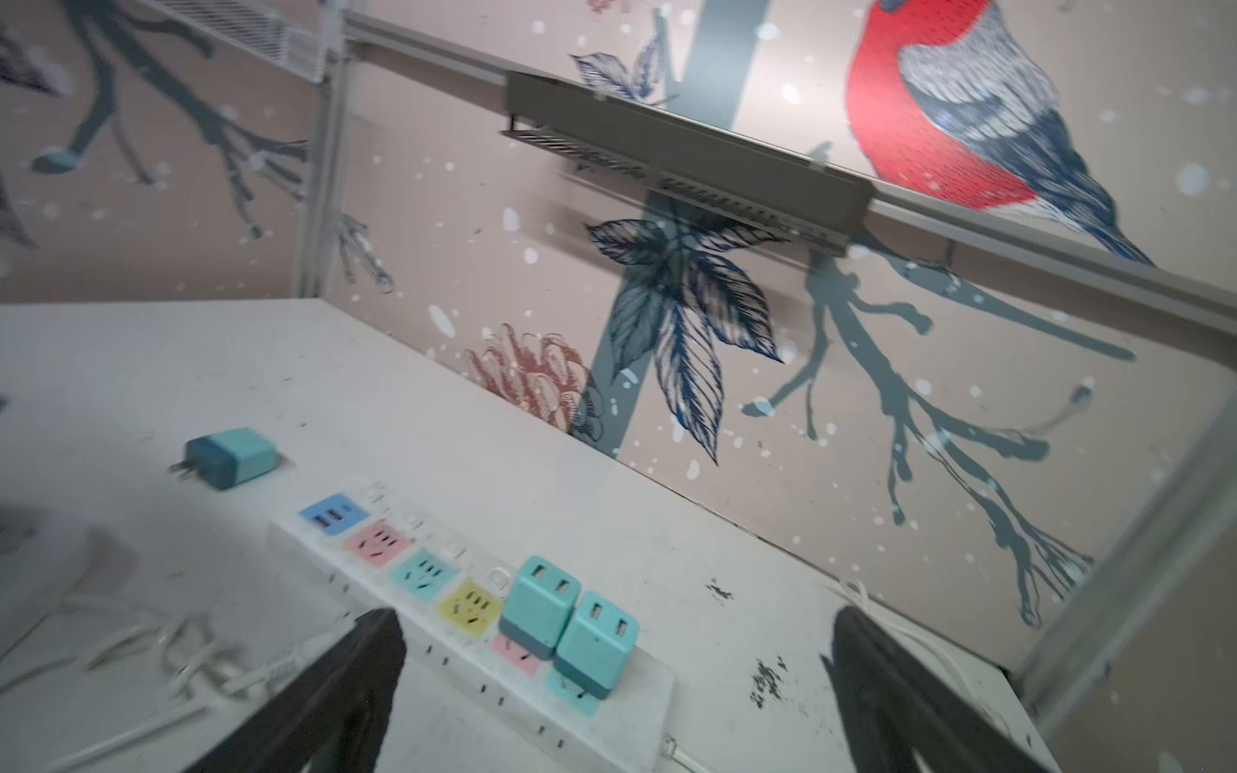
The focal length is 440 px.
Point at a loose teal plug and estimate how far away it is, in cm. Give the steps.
Location: (234, 457)
Edges: (223, 431), (237, 485)
Apparent size = sqrt((237 - 223)^2 + (485 - 431)^2) = 56 px
True size: about 4.5 cm
Depth = focal length * true size / apparent size = 440 * 4.5 / 56 = 35.4 cm
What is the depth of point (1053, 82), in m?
0.447
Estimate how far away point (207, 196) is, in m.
0.628
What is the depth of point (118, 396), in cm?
39.5
